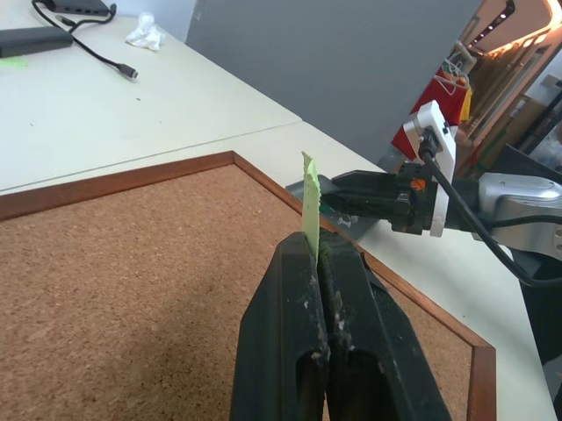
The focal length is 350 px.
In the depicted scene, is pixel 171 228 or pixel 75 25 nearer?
pixel 171 228

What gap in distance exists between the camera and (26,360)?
13.4cm

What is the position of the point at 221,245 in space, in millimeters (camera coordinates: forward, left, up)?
(235, 40, -22)

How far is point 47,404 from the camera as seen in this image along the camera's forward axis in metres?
0.126

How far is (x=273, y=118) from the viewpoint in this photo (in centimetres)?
53.9

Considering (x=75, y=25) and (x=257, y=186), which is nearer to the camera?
(x=257, y=186)

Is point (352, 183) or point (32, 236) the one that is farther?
point (352, 183)

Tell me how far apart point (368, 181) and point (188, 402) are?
0.231 meters

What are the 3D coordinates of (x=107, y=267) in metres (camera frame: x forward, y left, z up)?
(0.182, 0.092, -0.030)

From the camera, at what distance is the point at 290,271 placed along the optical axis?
0.071 metres

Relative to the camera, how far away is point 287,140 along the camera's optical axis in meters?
0.489

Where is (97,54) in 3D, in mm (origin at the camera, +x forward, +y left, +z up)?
(444, 238, 205)

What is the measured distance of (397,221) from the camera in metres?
0.305

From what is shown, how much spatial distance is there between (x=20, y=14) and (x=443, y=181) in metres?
0.552

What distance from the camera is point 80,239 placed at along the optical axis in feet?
0.621

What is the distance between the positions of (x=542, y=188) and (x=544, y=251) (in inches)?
2.05

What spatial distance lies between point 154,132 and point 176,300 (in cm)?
22.1

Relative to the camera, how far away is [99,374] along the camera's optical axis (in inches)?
5.55

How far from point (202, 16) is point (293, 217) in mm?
752

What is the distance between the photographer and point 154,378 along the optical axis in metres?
0.148

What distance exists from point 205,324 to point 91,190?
0.117 meters

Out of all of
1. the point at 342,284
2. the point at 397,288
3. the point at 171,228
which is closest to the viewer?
the point at 342,284

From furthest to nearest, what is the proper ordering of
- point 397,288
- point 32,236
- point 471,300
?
point 471,300 → point 397,288 → point 32,236
